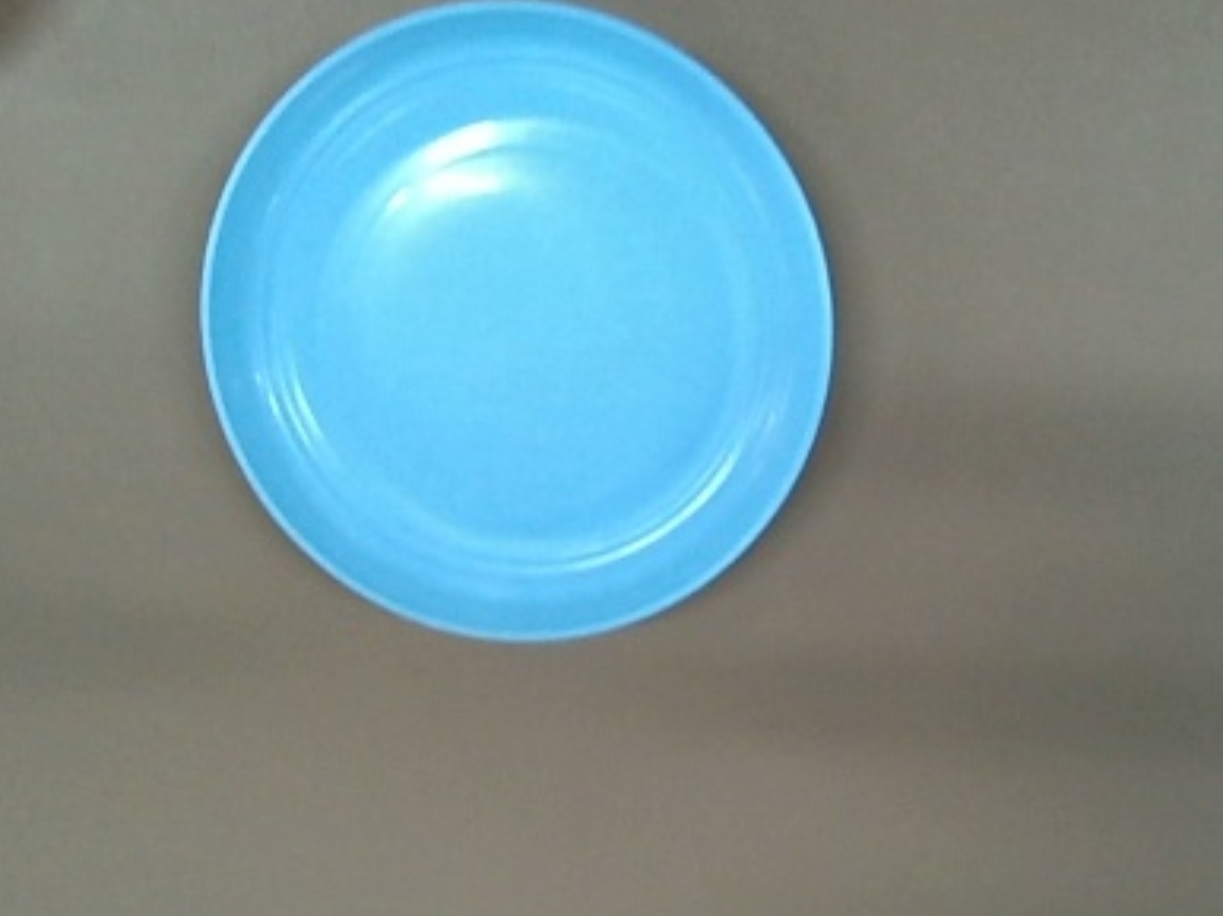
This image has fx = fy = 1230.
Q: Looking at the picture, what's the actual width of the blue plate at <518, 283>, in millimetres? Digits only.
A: 200
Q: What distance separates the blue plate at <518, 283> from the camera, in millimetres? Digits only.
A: 399
